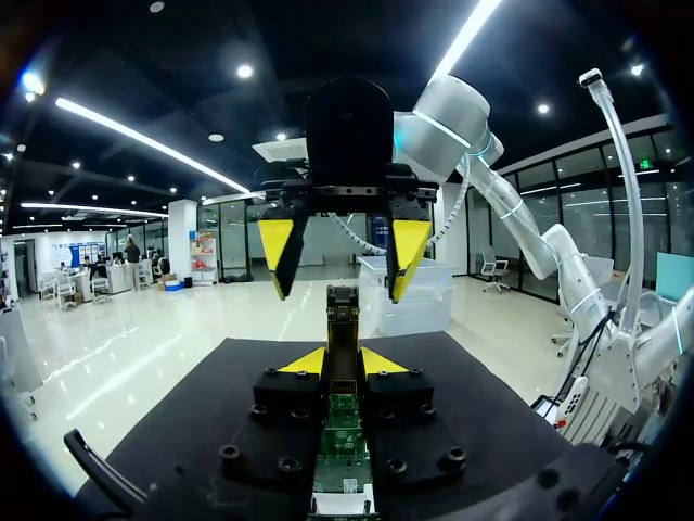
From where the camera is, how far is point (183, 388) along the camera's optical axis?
0.339 meters

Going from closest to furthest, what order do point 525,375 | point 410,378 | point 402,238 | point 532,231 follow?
point 410,378
point 402,238
point 532,231
point 525,375

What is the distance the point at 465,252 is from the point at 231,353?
5.652 meters

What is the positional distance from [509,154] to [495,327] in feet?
10.229

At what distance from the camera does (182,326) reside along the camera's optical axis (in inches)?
100.10

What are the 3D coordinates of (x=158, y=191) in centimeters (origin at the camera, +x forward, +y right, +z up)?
(402.1, -478.1, 182.3)

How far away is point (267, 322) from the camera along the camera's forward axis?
2.912m

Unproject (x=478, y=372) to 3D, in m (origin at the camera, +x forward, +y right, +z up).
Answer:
(0.408, 0.288, -0.242)

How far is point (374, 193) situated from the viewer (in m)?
0.165

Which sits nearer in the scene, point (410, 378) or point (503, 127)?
point (410, 378)

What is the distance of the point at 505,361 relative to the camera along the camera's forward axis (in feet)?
5.321

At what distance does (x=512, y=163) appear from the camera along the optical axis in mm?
3387

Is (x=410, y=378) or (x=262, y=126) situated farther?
(x=262, y=126)

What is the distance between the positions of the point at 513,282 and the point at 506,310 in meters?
1.671

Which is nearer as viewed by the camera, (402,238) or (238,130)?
(402,238)

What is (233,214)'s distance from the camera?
5.448 meters

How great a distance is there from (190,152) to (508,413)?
4.426 m

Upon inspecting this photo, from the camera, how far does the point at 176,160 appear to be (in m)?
2.937

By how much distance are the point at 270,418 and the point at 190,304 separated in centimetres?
469.7

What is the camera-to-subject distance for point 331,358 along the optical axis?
9.7 centimetres

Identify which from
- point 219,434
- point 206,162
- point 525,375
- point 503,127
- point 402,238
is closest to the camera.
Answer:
point 402,238

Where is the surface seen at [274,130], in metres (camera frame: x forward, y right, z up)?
(2.808, -1.091, 1.953)

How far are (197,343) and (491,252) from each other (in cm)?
545.4
